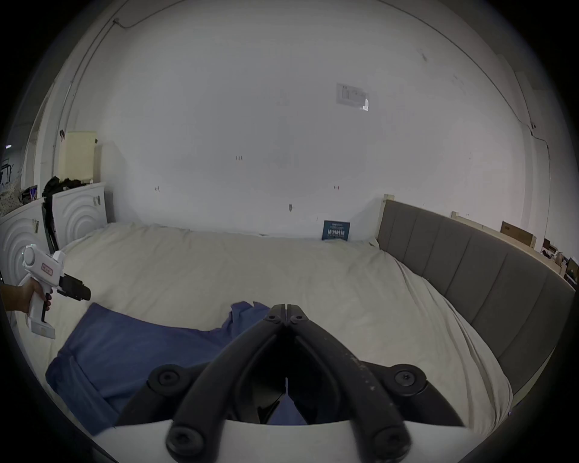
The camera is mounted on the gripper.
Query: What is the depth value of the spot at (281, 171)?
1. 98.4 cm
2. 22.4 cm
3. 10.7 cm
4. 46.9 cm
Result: 1. 98.4 cm
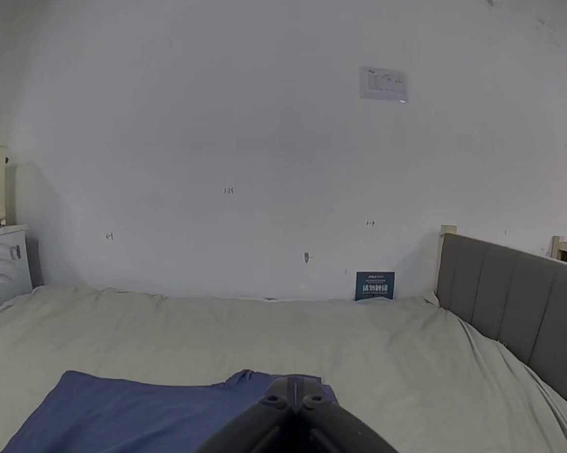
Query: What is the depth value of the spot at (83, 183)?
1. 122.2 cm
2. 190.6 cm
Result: 1. 122.2 cm
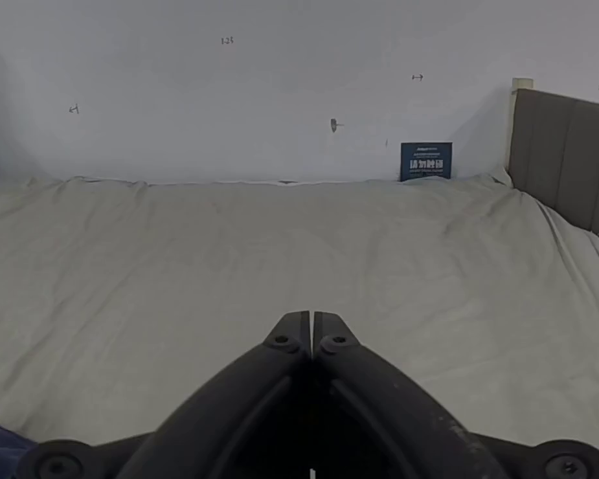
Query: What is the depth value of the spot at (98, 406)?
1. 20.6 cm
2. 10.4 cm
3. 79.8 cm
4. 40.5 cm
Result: 4. 40.5 cm
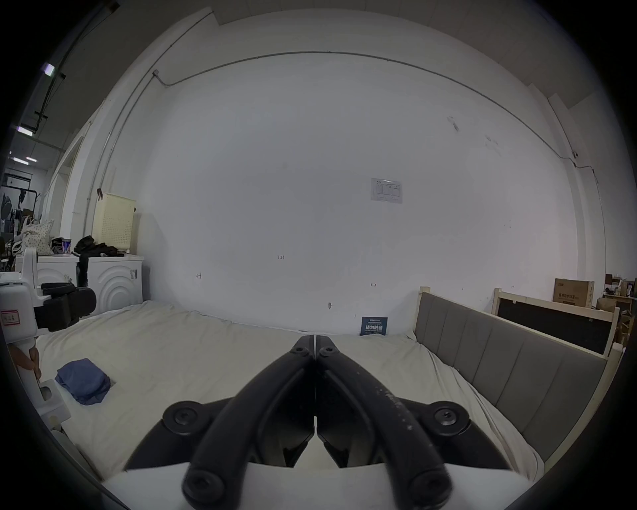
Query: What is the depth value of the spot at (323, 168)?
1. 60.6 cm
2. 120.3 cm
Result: 2. 120.3 cm
